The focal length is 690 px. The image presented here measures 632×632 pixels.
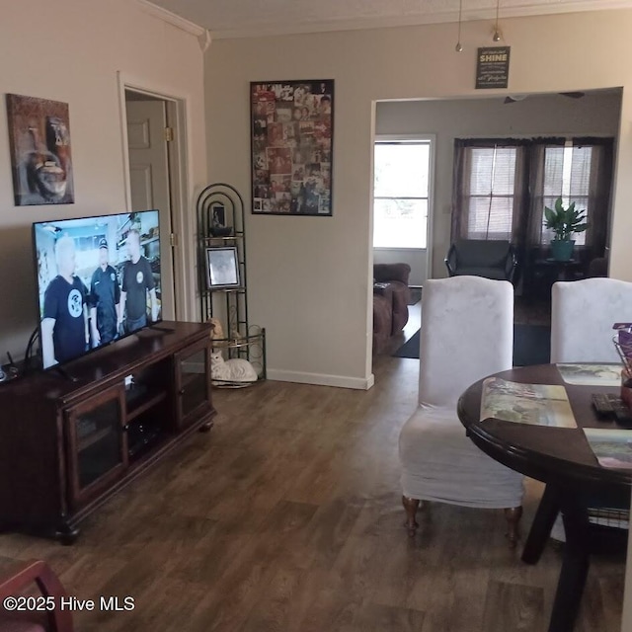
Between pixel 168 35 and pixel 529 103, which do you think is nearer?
pixel 168 35

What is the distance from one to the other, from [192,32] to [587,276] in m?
5.60

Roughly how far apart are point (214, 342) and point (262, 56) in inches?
77.5

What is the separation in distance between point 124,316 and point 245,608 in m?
1.63

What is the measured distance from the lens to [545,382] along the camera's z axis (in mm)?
2559

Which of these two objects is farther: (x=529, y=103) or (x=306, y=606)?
(x=529, y=103)

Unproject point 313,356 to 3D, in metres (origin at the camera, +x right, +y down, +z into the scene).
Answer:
(-0.02, 0.30, 4.96)

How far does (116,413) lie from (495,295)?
69.3 inches

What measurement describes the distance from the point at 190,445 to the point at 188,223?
1.64m

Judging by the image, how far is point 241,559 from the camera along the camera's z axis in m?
2.68

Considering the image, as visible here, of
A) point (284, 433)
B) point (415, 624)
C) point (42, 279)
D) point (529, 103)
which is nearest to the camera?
point (415, 624)

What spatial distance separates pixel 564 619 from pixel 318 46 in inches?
145

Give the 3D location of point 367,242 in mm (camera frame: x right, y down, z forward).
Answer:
(353, -501, 4688)

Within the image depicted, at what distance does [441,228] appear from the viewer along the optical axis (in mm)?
8938

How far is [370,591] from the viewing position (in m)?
2.47

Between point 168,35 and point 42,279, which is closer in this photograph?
point 42,279

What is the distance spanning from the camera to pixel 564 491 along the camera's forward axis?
222 centimetres

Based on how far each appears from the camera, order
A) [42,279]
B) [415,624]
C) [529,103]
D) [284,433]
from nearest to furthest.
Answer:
[415,624] → [42,279] → [284,433] → [529,103]

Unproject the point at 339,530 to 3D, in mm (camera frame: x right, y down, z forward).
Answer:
(98, 904, 2896)

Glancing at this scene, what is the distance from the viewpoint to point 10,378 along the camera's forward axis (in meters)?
2.86

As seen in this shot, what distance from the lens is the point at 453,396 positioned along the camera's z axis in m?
3.09

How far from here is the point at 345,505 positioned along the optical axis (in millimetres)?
3123

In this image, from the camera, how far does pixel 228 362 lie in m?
4.86
